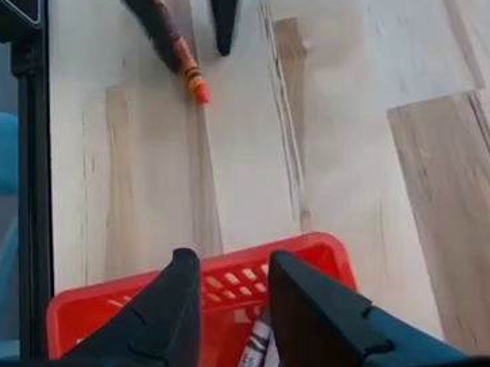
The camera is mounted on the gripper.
I'm aiming for the reddish-orange crayon: left or right from here?
Left, judging by the image.

Let me know the depth of the reddish-orange crayon. No need to be exact.
The camera is 9 inches from the reddish-orange crayon.

Tell me the up/down offset of the reddish-orange crayon relative to the end effector's line of sight in the wrist image. No need to be exact.
Estimate: 1 inch up.

